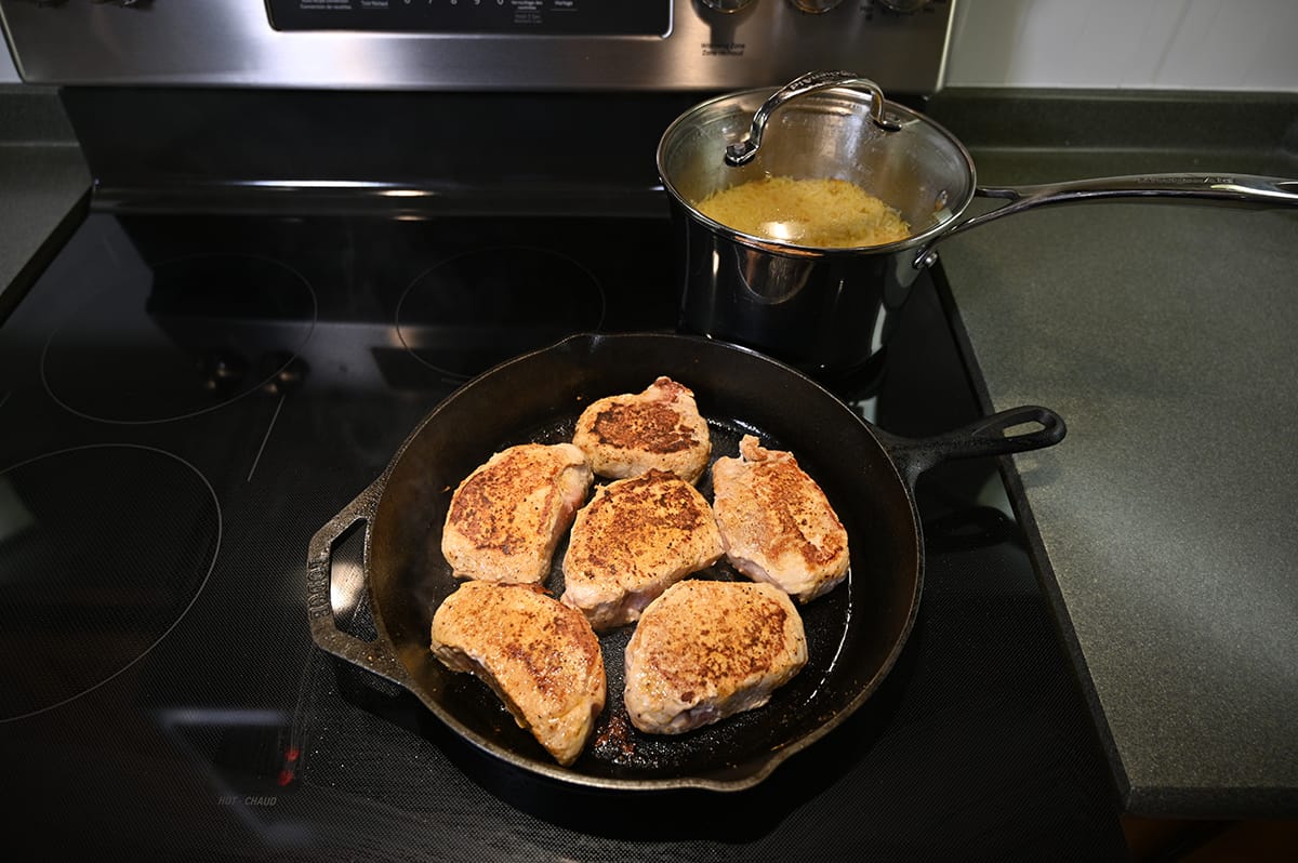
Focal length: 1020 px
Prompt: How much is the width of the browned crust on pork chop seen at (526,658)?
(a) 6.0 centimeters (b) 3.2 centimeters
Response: a

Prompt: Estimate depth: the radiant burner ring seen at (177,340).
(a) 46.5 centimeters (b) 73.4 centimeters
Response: b

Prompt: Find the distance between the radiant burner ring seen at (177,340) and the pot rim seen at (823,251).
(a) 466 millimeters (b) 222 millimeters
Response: a

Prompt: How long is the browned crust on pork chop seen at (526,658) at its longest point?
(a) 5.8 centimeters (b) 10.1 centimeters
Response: b

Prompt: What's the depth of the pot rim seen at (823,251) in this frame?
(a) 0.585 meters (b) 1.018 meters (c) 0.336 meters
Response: a

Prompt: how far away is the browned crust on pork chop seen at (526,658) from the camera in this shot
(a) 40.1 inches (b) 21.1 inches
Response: b

